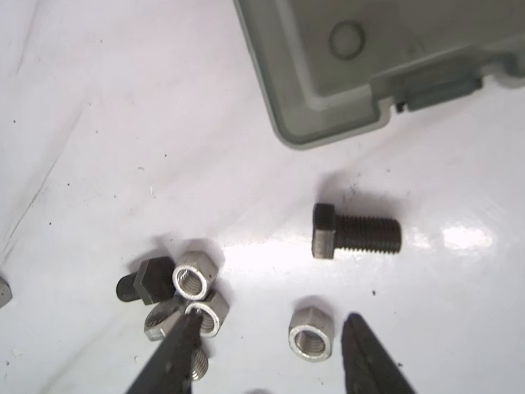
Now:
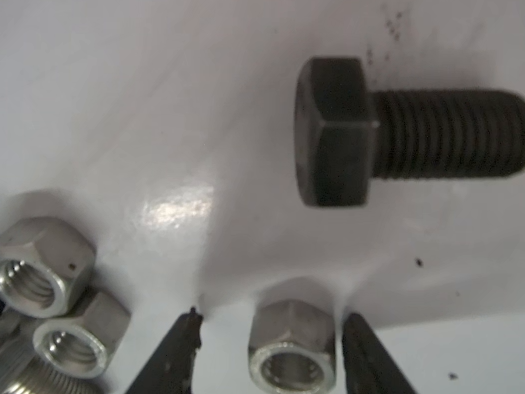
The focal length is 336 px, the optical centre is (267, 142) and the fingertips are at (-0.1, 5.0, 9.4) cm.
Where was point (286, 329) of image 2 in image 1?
[308, 319]
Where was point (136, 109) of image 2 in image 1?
[247, 209]
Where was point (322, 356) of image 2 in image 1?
[325, 336]
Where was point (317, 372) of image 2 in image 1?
[323, 345]
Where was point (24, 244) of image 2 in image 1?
[192, 263]
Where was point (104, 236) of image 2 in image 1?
[223, 264]
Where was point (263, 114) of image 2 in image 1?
[300, 216]
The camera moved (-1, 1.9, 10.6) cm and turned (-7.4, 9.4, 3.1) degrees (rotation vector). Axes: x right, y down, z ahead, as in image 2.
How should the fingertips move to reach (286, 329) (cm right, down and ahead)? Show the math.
In image 1: (308, 319)
Lens distortion: small, but non-square pixels can throw off triangulation
Depth ≈ 8.9 cm
Right of the camera ≈ 0.5 cm
Down from the camera ≈ 4.7 cm
Offset = (right, down, depth) - fingertips = (0.5, 4.7, 8.9) - (-0.1, 5.0, 9.4) = (0.6, -0.3, -0.5) cm
If I closed now, would that point be between the fingertips? yes
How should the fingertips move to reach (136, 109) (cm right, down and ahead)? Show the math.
In image 1: (247, 209)
Lens distortion: small, but non-square pixels can throw off triangulation
Depth ≈ 7.9 cm
Right of the camera = (x - centre x) × depth / focal length = (136 - 267) × 7.9 / 336 = -3.1 cm
Down from the camera = (y - centre y) × depth / focal length = (109 - 142) × 7.9 / 336 = -0.8 cm
Offset = (right, down, depth) - fingertips = (-3.1, -0.8, 7.9) - (-0.1, 5.0, 9.4) = (-3.0, -5.8, -1.5) cm
If I closed now, would that point be between the fingertips? no
